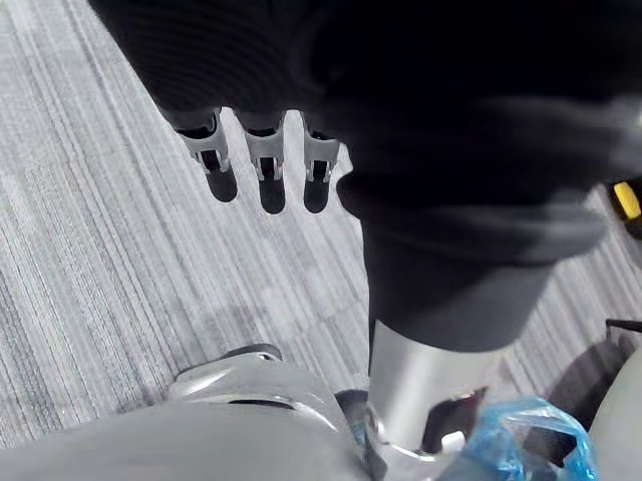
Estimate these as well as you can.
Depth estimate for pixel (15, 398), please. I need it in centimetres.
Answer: 40.8 centimetres
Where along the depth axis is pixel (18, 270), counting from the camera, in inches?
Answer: 17.4 inches
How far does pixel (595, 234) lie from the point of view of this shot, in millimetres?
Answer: 61 millimetres
